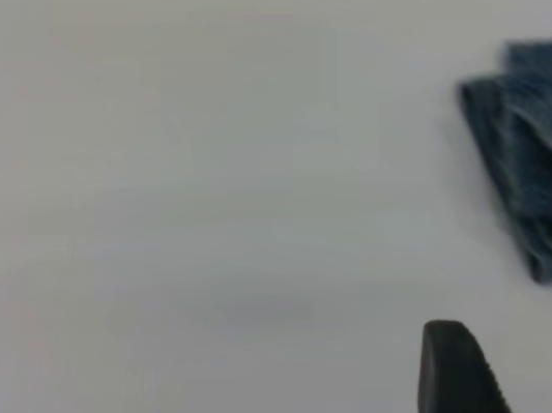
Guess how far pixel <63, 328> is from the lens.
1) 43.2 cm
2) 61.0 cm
1)
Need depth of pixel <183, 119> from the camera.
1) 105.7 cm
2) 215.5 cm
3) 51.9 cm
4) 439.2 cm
3)
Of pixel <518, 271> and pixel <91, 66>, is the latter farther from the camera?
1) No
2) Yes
2)
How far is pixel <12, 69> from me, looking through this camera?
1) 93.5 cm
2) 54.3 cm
2)
